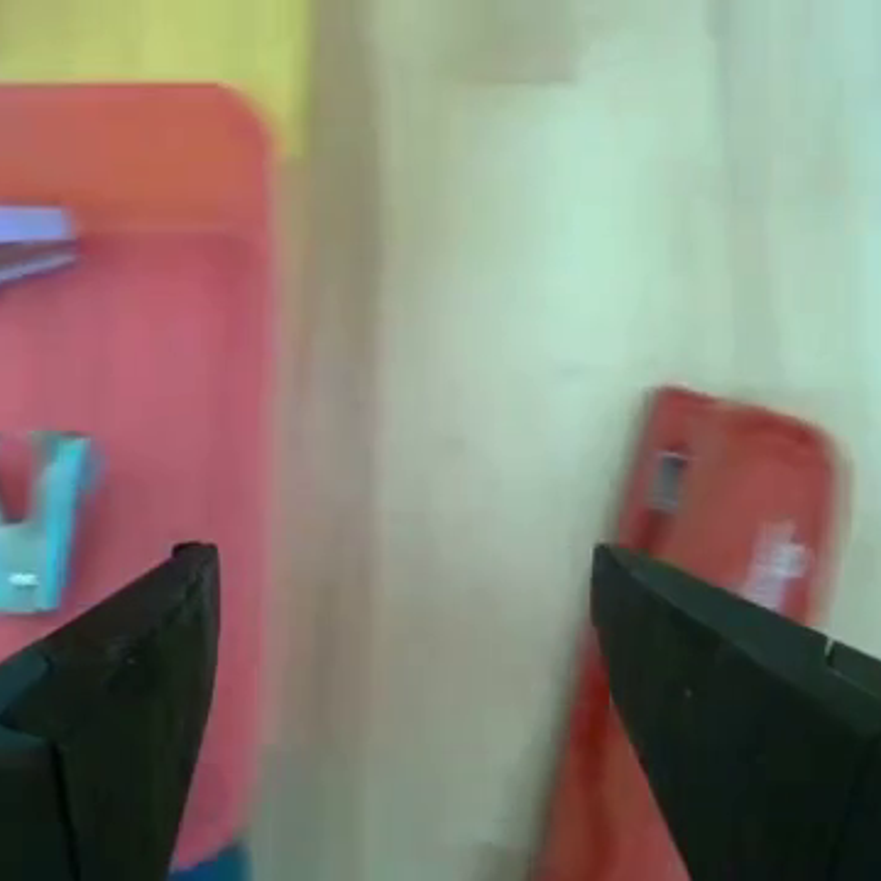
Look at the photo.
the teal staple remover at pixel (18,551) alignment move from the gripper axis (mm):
left: 105, down: 52
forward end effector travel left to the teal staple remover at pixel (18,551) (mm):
111
